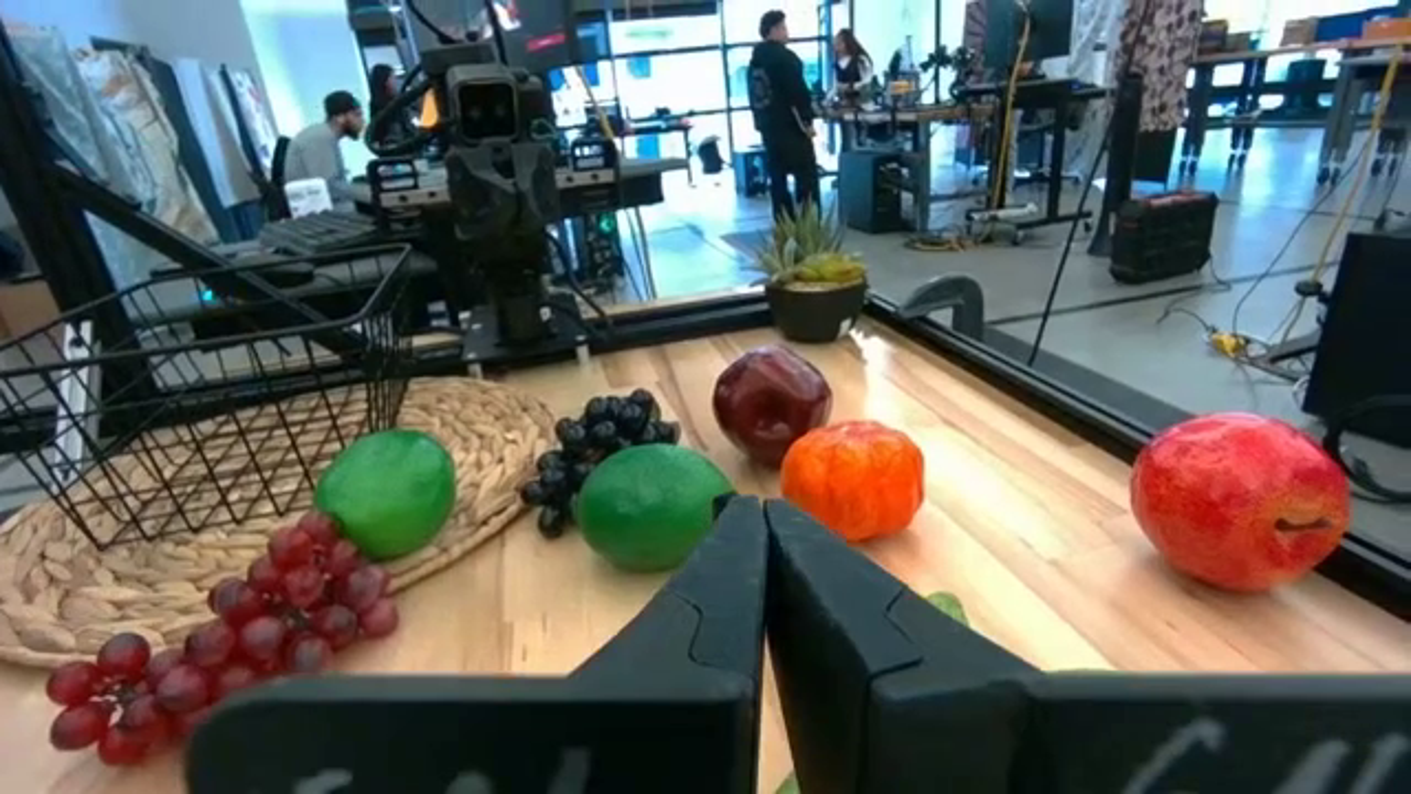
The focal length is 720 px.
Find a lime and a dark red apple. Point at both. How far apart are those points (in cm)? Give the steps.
Lime: pixel (653, 486), depth ≈ 37.1 cm
Dark red apple: pixel (772, 404), depth ≈ 45.5 cm
Gap in the image plane ≈ 8.2 cm
Depth gap = 45.5 - 37.1 = 8.4 cm
Distance = sqrt(gap in the image plane^2 + depth gap^2) = sqrt(8.2^2 + 8.4^2) = 11.7 cm
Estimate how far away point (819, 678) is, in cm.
7.5
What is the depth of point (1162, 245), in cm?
366.0
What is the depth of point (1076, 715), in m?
0.04
